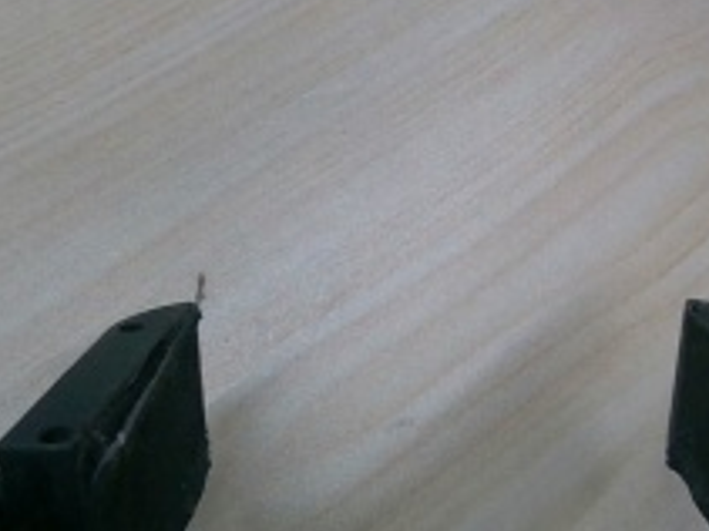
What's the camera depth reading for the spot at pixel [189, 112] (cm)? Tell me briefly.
About 13.6 cm from the camera.
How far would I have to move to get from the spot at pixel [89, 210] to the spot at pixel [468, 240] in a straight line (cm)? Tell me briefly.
Just about 6.6 cm.
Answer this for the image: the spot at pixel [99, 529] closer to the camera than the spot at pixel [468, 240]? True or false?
true
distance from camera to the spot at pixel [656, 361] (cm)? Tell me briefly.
Roughly 11.8 cm from the viewpoint.
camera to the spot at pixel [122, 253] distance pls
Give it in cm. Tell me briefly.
About 12.4 cm from the camera.
